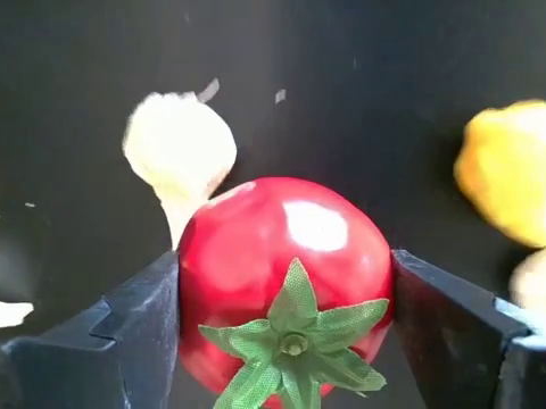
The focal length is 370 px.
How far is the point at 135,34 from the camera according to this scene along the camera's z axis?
181mm

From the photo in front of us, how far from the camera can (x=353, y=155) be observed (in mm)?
184

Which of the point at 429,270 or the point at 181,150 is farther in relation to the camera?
the point at 181,150

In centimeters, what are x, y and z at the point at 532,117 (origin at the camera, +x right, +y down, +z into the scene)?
(10.2, -3.4, 14.9)

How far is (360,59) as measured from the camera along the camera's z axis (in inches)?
7.07

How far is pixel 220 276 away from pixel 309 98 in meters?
0.120

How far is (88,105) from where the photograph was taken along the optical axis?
0.185 metres

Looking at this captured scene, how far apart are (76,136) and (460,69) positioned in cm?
19.3

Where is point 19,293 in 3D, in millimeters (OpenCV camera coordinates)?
(-139, 49, 196)

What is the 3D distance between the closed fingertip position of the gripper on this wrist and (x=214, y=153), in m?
0.069

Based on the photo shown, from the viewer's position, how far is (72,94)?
185mm

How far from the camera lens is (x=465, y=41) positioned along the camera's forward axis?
178mm

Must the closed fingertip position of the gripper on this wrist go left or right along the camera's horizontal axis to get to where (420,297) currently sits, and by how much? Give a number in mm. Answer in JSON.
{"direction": "right", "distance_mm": 27}

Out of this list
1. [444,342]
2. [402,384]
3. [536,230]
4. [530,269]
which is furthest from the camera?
[402,384]

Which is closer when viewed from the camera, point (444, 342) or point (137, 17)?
point (444, 342)

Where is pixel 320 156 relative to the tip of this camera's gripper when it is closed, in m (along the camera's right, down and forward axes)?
(0.017, -0.043, 0.075)

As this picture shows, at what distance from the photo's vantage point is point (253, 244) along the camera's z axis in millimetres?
90

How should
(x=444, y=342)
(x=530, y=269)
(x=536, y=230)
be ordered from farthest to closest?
(x=530, y=269) → (x=536, y=230) → (x=444, y=342)

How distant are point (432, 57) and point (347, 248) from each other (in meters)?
0.131

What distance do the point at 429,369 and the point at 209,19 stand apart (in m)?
0.173

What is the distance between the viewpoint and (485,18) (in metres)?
0.176

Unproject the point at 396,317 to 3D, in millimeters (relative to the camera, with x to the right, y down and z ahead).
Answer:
(32, 30, 98)

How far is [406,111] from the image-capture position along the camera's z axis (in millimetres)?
182

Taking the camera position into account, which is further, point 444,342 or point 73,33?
point 73,33

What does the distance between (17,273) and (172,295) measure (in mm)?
160

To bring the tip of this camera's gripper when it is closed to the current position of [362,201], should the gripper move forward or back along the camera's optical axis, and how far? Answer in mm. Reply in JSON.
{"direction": "forward", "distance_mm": 77}

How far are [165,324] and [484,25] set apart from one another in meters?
0.191
